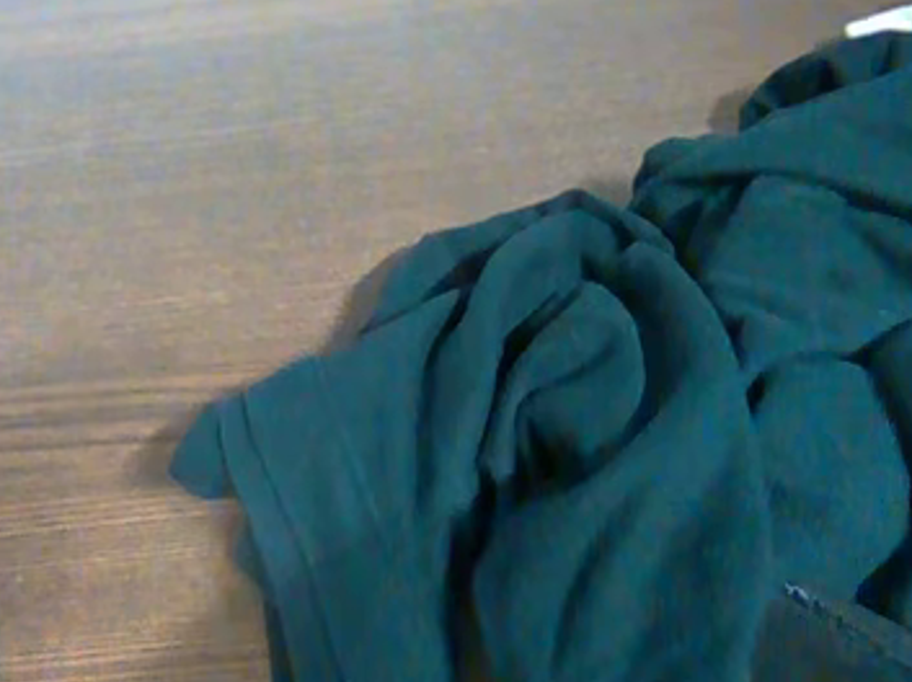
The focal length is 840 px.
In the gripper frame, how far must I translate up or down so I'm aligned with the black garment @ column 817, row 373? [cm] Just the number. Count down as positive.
2.3

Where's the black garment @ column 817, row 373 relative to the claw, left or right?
right

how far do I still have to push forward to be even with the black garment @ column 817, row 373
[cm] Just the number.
10.4

